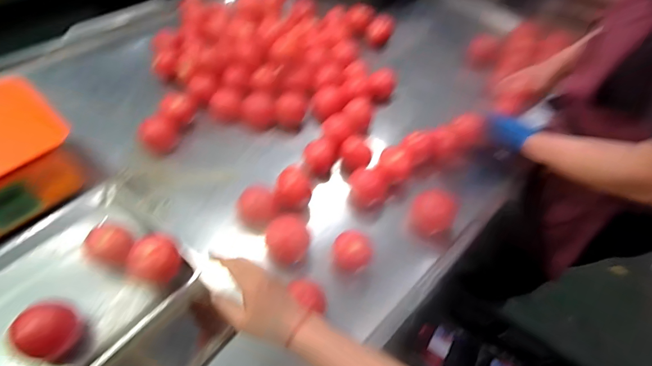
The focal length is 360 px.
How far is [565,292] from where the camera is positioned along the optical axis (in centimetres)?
138.2

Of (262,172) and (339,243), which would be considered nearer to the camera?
(339,243)

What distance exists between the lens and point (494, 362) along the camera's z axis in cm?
111.3

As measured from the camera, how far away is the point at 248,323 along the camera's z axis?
1.422ft

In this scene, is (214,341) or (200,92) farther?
(200,92)

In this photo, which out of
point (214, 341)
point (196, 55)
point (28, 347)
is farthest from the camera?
point (196, 55)

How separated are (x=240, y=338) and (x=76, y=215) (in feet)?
1.088

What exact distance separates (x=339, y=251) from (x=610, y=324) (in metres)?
1.304

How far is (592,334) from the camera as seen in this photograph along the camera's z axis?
134.5 centimetres

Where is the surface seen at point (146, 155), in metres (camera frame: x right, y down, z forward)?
(-0.380, -0.059, 0.767)

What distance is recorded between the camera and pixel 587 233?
2.562ft

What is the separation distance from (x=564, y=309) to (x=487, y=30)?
1.072 m

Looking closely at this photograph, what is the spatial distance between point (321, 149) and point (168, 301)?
417 mm

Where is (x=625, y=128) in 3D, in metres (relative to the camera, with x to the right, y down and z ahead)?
(0.520, -0.094, 0.629)

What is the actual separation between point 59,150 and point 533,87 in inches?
38.35

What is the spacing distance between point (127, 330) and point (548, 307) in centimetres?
147.4

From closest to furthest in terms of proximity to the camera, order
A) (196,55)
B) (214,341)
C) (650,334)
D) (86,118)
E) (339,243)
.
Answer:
(214,341)
(339,243)
(86,118)
(196,55)
(650,334)

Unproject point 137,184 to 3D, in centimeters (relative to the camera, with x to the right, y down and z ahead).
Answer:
(-38.3, 0.4, 73.8)

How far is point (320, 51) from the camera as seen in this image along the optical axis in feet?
3.118

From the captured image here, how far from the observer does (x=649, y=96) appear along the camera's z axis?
0.557 meters

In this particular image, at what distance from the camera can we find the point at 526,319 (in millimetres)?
1412

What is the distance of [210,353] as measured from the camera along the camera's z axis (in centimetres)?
55.4

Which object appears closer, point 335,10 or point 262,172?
point 262,172
